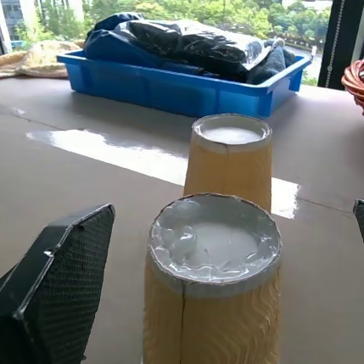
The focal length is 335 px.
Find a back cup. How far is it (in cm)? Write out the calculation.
Location: (227, 159)
Edge pixels: (188, 154), (271, 165)
Apparent span = sqrt((271 - 188)^2 + (165 - 154)^2) = 84 px
Physical span: about 5.2 cm
Distance = focal length * physical span / apparent span = 335 * 5.2 / 84 = 20.7 cm
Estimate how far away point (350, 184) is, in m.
0.311
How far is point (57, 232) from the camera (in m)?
0.074
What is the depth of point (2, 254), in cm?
23.2
